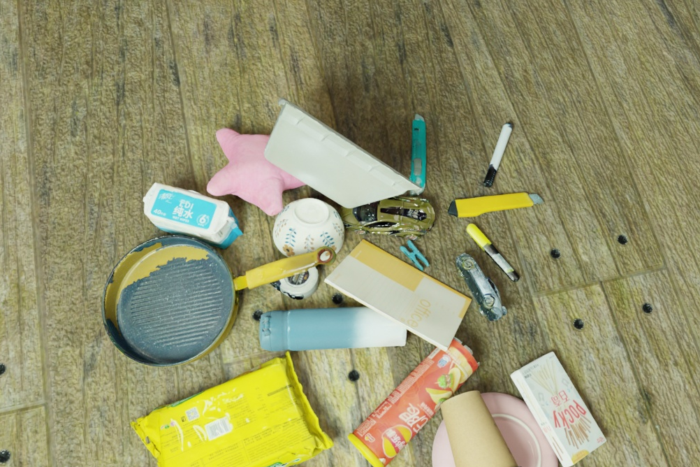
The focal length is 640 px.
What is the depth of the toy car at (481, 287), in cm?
102.6
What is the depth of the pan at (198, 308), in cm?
94.2
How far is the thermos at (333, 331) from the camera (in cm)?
97.2
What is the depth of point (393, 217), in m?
1.037
